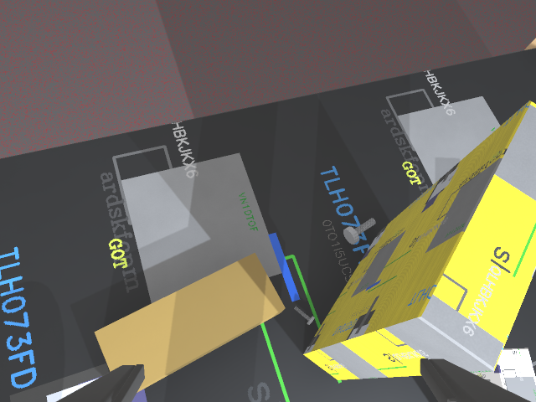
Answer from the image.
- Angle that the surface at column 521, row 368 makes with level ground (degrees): 0
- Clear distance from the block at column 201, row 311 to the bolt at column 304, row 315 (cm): 1
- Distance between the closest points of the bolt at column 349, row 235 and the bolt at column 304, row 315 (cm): 7
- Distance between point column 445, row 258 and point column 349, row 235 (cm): 19
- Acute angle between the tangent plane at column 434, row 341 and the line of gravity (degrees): 0
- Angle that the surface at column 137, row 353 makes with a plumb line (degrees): 90
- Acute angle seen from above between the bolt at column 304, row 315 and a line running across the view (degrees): 38
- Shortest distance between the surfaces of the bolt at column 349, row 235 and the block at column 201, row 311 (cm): 8
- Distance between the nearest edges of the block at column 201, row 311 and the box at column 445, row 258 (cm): 3
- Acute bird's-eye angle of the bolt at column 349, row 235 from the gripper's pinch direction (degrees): 33
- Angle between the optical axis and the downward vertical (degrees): 25
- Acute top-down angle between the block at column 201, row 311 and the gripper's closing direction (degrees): 28
